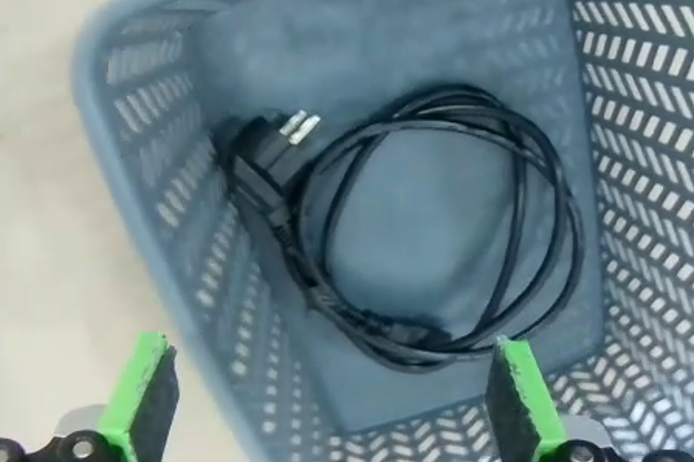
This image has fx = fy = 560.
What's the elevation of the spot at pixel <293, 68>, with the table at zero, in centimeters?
Roughly 0.0 cm.
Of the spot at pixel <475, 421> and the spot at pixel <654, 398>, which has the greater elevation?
The spot at pixel <654, 398>.
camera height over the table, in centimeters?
Roughly 28.6 cm.
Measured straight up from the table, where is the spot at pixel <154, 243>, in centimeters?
Roughly 12.4 cm.
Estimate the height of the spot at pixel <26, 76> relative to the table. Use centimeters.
Roughly 0.0 cm.
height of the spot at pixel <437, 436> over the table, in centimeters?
Roughly 2.7 cm.
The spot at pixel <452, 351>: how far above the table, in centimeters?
Roughly 3.2 cm.
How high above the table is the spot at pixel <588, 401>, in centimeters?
Roughly 4.2 cm.
